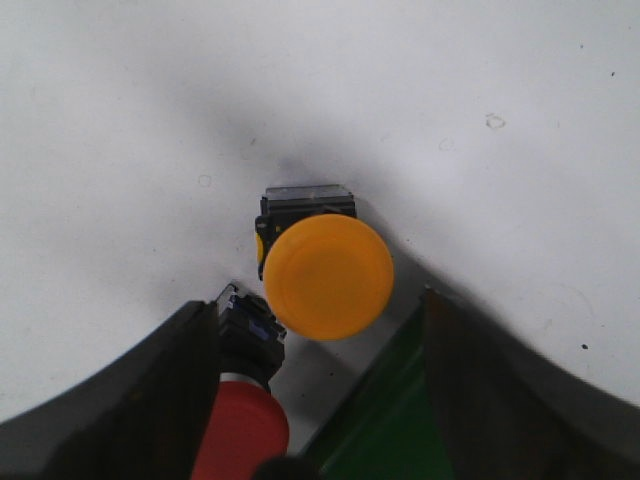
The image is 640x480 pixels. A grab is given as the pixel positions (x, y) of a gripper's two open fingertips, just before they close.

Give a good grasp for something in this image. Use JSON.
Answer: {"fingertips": [[236, 288], [397, 215]]}

